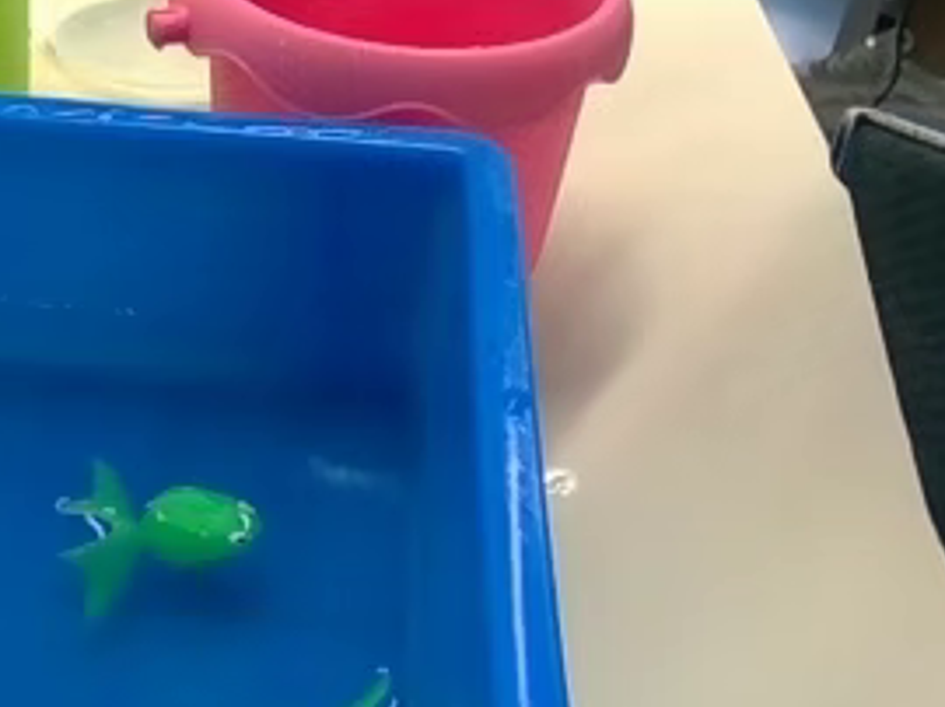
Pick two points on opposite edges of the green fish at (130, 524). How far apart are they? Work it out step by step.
True span ≈ 3.1 cm
Edge pixels: (64, 554), (208, 490)
Apparent span = √((208 - 64)² + (554 - 490)²) = 158 px
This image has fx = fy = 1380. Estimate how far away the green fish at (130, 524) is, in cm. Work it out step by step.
Distance = focal length · true span / apparent span = 1380 · 3.1 / 158 = 27.1 cm
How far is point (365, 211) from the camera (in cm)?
29.3
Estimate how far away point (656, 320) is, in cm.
37.9
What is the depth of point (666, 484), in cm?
32.8
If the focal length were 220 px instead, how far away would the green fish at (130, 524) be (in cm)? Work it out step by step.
Distance = focal length · true span / apparent span = 220 · 3.1 / 158 = 4.3 cm
